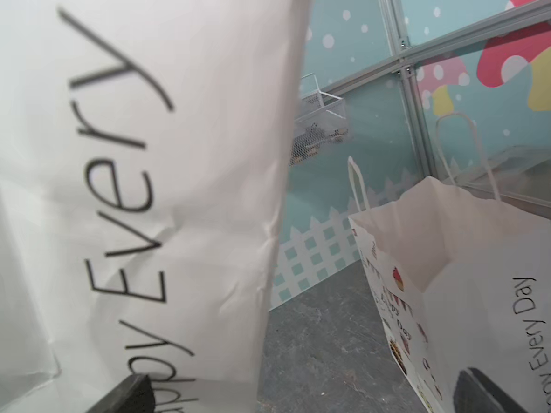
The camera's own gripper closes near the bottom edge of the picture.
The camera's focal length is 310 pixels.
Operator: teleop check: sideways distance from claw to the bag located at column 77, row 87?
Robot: Left by 4.2 cm.
